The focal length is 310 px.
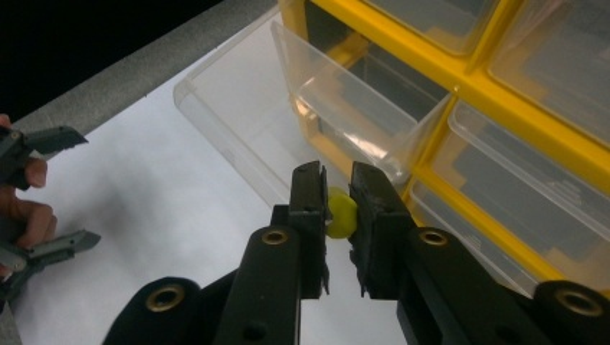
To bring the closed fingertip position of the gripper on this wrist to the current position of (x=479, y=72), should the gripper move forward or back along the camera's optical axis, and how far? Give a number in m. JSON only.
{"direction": "forward", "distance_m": 0.025}

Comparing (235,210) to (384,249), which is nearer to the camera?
(384,249)

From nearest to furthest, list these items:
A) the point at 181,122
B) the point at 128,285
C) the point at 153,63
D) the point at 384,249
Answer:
the point at 384,249 < the point at 128,285 < the point at 181,122 < the point at 153,63

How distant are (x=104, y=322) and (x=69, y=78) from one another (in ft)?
3.79

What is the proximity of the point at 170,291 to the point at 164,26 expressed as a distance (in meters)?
1.38

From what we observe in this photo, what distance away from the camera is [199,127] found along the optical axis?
0.566 feet

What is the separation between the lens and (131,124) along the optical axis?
1.389ft

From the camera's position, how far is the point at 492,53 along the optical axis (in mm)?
128

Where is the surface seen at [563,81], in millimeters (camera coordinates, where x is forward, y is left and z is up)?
(114, -95, 34)

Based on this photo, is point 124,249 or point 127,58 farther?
point 127,58

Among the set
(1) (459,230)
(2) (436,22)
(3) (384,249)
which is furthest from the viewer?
(1) (459,230)

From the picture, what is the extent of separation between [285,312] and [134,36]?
1.38m

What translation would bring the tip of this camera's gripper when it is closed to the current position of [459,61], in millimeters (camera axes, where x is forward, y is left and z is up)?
(30, -62, 57)

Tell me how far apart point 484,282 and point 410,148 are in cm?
12.6

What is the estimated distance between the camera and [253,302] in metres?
0.05

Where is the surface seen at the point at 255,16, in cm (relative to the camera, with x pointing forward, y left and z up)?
(123.7, 19.5, 61.8)

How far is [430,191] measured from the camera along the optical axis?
0.752 feet

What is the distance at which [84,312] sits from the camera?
0.33 meters

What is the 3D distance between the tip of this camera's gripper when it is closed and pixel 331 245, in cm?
22.8

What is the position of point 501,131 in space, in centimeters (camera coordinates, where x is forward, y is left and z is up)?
(14.1, -8.9, 1.8)

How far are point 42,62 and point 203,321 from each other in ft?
4.47

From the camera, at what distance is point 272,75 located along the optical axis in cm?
23.4

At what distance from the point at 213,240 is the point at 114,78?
1.14 meters

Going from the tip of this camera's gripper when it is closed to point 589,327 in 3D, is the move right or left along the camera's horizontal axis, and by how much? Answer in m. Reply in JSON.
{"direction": "right", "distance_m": 0.037}

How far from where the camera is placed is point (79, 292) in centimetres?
33.7

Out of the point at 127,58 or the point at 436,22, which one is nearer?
the point at 436,22

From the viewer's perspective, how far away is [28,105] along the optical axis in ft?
3.66
